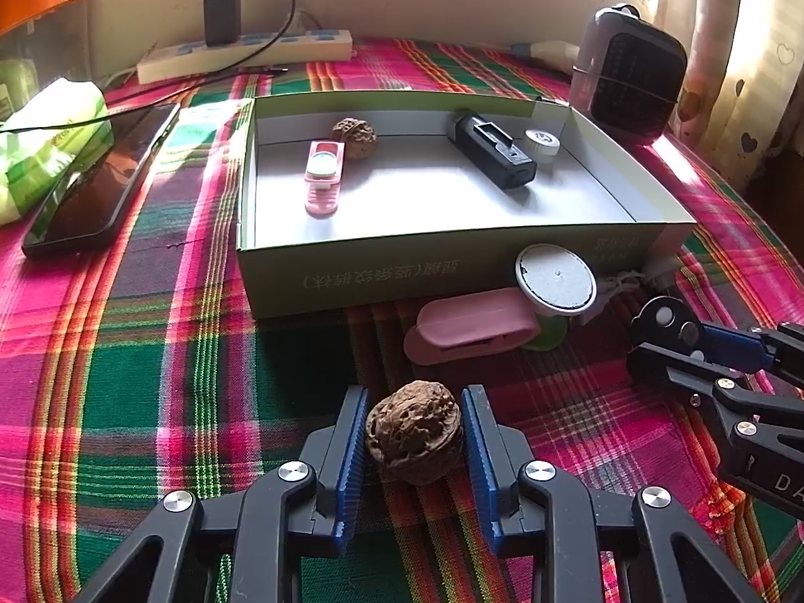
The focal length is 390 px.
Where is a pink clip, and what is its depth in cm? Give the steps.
Pixel: (486, 323)
Edges: (405, 337), (534, 315)
Size in the image = √((534 - 405)² + (337 - 315)²) = 131 px
Physical size ≈ 4.7 cm
Distance = focal length · physical size / size in the image = 390 · 4.7 / 131 = 14.0 cm
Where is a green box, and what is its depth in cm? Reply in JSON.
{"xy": [437, 247], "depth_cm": 13.7}
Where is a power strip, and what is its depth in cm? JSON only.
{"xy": [322, 45], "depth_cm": 34.6}
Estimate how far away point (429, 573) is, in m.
0.094
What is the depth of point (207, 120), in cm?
24.5
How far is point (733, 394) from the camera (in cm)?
9.4
